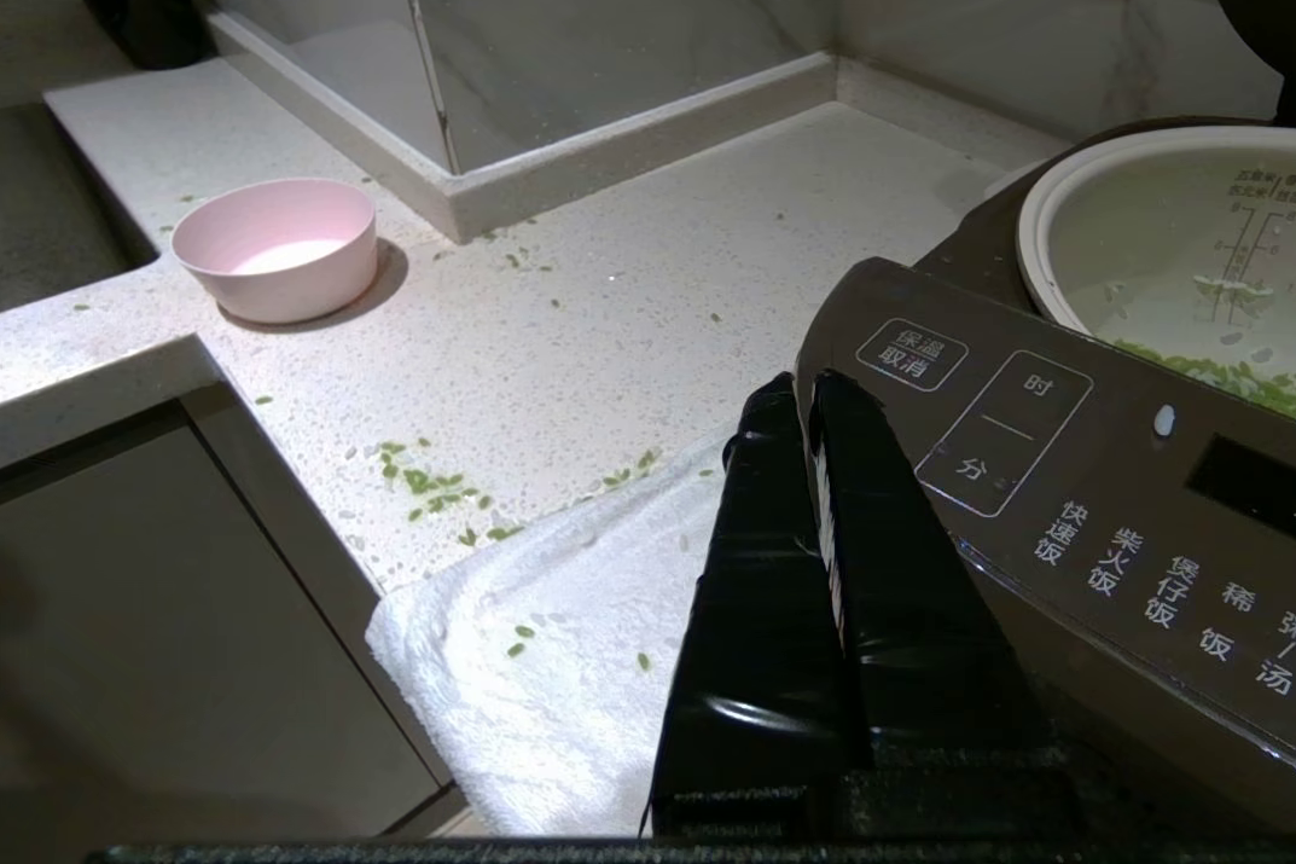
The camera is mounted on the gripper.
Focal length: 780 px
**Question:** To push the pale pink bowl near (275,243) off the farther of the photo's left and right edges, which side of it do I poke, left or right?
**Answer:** left

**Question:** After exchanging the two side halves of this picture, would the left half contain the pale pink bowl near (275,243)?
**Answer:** no

